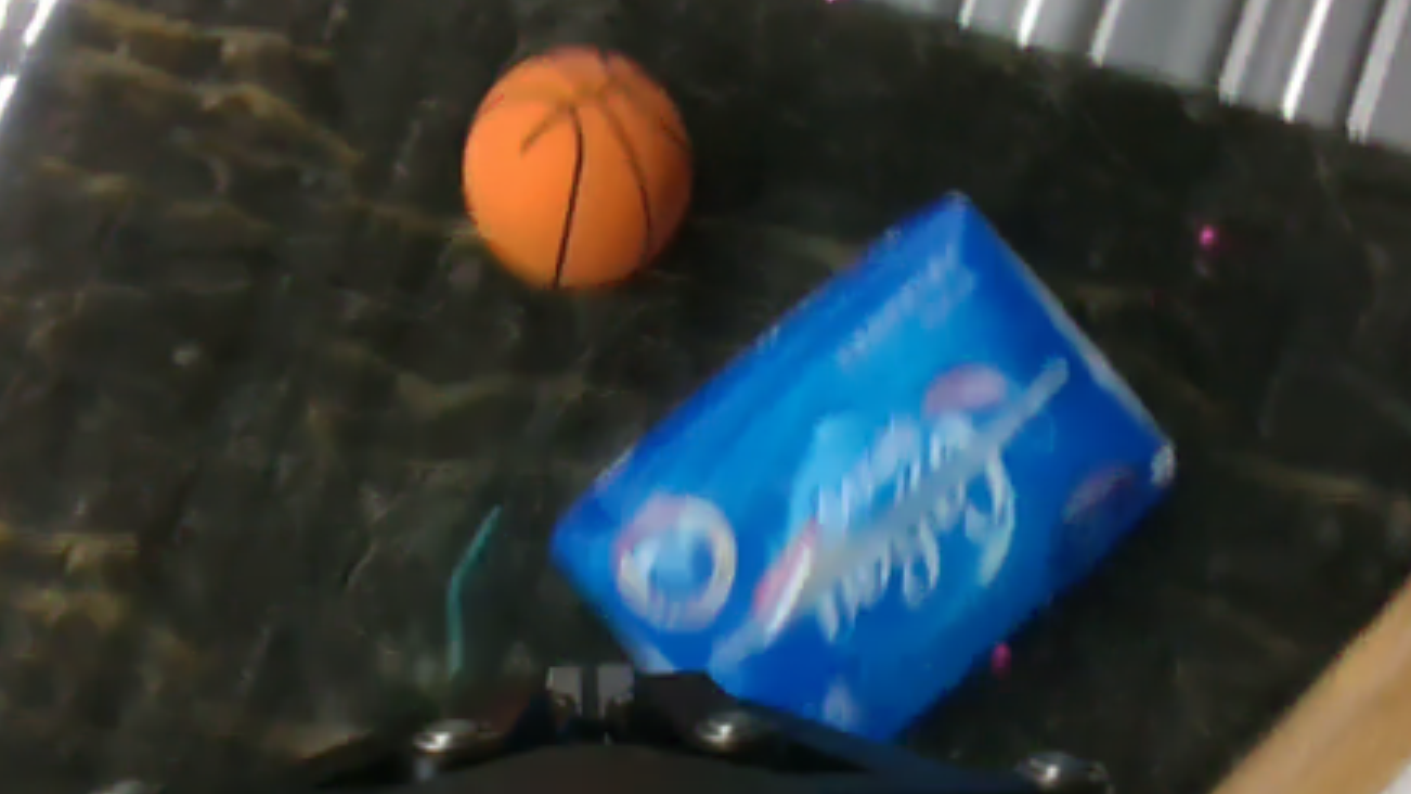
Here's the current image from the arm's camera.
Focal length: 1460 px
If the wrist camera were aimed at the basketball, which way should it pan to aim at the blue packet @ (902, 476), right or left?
right

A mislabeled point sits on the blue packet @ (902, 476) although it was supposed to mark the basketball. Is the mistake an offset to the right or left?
right

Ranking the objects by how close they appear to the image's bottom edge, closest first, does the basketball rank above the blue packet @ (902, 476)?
no

